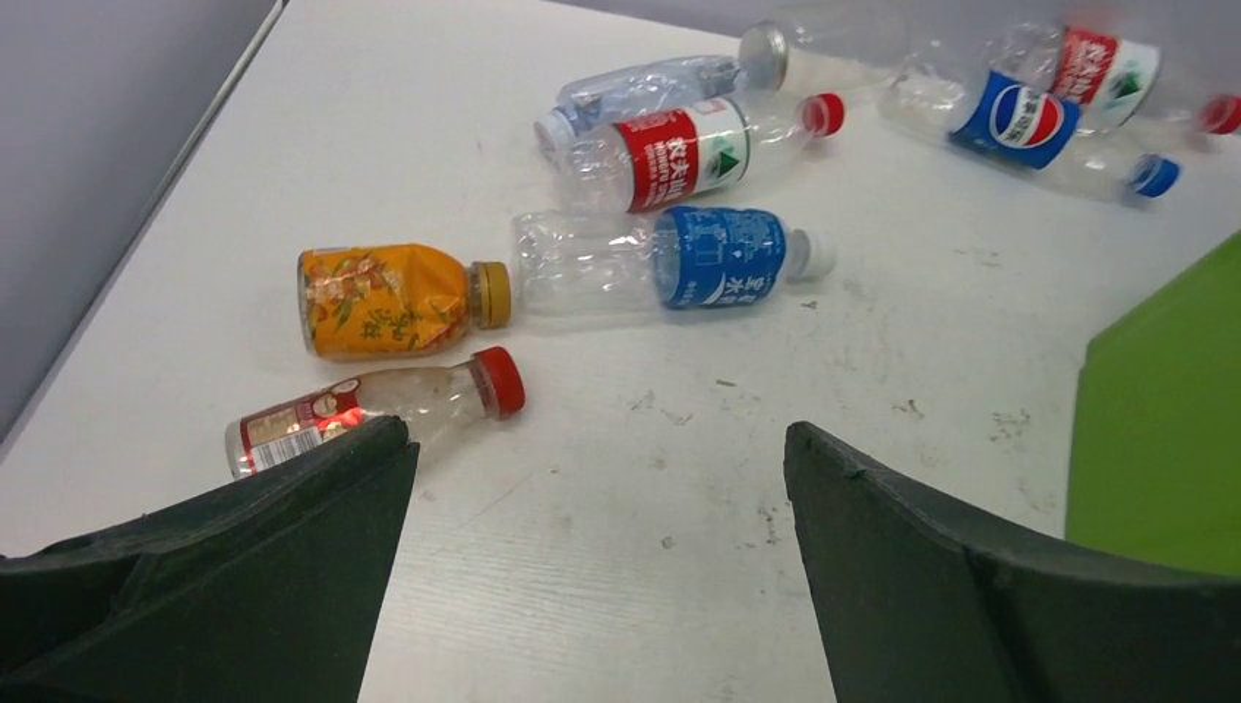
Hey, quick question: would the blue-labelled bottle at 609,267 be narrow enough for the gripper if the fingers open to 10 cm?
Yes

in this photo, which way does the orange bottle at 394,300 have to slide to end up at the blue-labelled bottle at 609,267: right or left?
Right

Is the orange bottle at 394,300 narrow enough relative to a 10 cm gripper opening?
Yes

